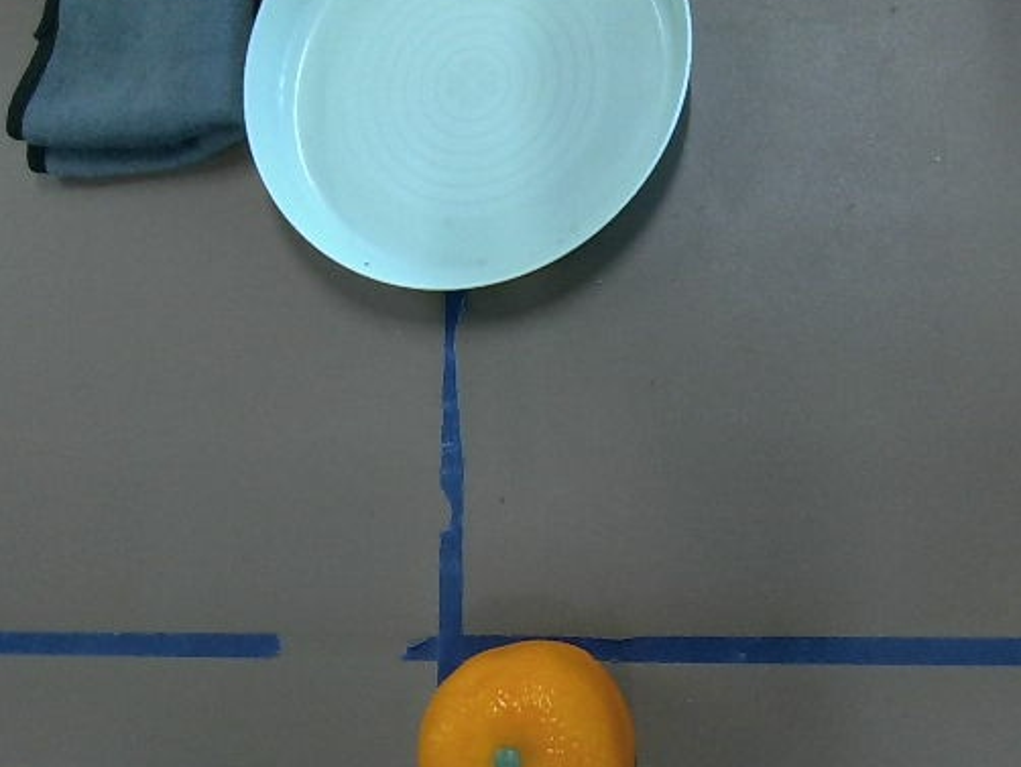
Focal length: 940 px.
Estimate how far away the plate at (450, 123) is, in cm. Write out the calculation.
Actual size: about 17.8 cm
Edge pixels: (247, 130), (674, 130)
Size in the image = 674 - 247 = 427 px
Depth = focal length * actual size / size in the image = 940 * 17.8 / 427 = 39.2 cm
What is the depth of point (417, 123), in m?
0.391
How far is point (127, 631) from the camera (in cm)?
39.2
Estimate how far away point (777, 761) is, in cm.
33.7
